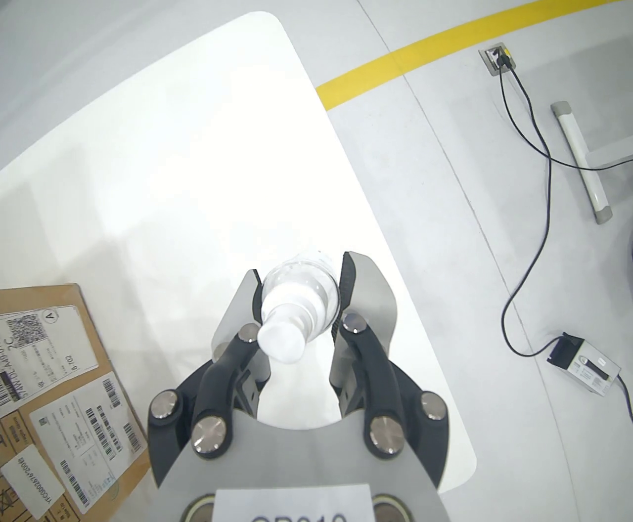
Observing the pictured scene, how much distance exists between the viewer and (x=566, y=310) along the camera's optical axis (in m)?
0.820

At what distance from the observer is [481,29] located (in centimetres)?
87.9

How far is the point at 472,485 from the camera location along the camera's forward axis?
84.4cm

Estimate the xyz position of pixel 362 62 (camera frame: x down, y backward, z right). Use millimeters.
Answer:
(-788, -891, 202)

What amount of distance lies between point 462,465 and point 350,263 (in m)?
0.307

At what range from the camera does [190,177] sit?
0.259 metres

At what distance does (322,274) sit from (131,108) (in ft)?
1.050

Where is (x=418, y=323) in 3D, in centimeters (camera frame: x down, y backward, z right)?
(6.5, -25.3, 11.4)

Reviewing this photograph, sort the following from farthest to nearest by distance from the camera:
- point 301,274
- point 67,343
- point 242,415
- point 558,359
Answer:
point 558,359 > point 67,343 > point 301,274 > point 242,415

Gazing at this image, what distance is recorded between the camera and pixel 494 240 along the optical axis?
84.5cm

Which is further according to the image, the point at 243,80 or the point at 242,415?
the point at 243,80

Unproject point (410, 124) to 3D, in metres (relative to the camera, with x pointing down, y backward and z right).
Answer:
(-0.523, -0.877, 0.379)

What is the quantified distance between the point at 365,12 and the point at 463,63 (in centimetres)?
44.7

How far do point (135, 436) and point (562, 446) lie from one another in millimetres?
1422

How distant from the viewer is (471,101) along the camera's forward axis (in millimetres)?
870

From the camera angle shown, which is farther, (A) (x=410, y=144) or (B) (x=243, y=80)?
(A) (x=410, y=144)

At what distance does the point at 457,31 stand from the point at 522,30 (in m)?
0.315

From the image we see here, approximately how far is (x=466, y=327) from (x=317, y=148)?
879 mm

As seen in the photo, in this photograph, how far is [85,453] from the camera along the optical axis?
20.9cm

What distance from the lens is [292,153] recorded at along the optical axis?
9.95 inches

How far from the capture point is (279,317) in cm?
7.6

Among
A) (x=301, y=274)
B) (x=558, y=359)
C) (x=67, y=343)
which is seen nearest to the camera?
(x=301, y=274)

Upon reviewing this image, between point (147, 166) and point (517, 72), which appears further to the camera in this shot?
point (517, 72)
